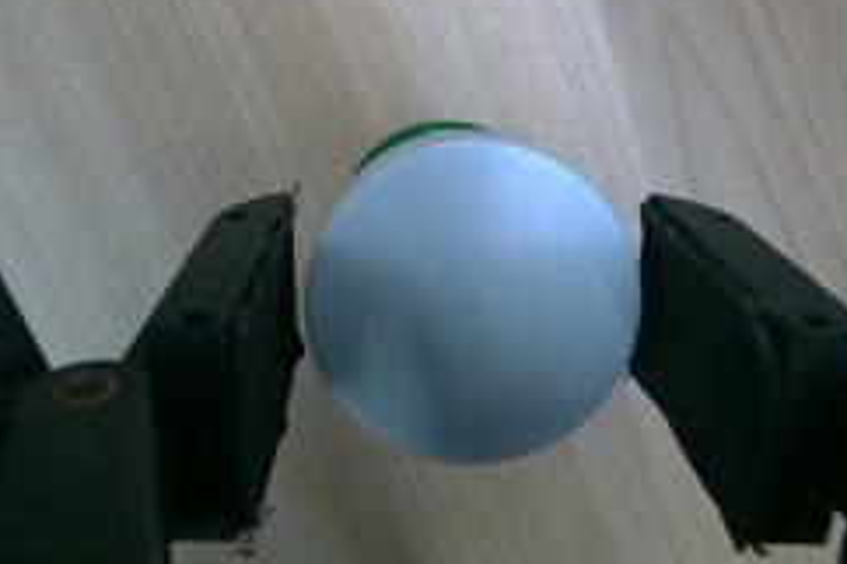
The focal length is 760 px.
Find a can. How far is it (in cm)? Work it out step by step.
Pixel: (467, 299)
Opposite edges: (331, 220), (616, 384)
Apparent size = sqrt((616 - 331)^2 + (384 - 220)^2) = 329 px
Physical size: about 3.7 cm
Distance = focal length * physical size / apparent size = 760 * 3.7 / 329 = 8.5 cm
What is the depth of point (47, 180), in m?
0.142
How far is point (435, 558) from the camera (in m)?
0.154
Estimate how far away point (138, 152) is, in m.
0.141
